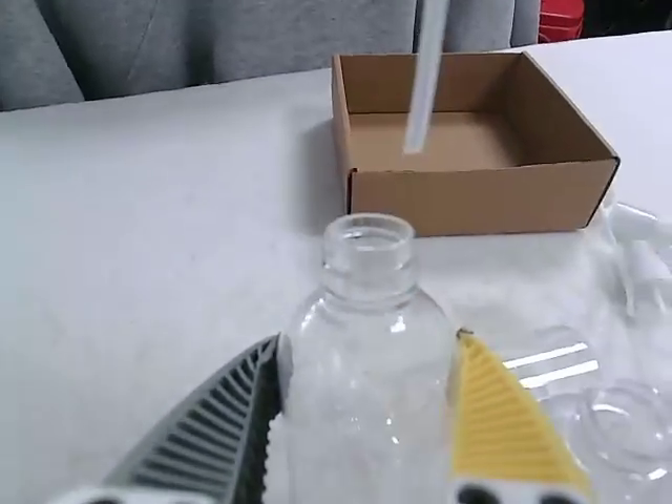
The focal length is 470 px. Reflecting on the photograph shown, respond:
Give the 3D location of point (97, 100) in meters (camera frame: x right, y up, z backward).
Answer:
(-0.225, 0.143, -0.447)

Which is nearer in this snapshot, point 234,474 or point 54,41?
point 234,474

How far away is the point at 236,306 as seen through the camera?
26.1 cm

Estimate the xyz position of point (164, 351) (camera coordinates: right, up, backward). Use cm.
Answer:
(-8.7, -5.0, -24.0)

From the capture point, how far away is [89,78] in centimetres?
43.2

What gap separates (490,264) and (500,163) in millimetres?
111

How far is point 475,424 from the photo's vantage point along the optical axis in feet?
0.302

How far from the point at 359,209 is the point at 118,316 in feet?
0.484

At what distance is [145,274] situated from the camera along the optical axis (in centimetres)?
27.7

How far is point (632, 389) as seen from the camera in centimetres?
23.0

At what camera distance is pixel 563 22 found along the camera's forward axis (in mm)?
1341

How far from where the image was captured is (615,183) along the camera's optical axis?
34.7 cm

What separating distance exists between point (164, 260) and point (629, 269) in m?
0.278

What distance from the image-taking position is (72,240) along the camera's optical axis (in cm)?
29.5

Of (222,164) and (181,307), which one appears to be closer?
(181,307)

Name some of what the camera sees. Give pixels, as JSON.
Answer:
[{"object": "clear bottle", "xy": [364, 263]}]

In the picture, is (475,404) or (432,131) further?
(432,131)

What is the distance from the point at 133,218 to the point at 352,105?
0.201 m
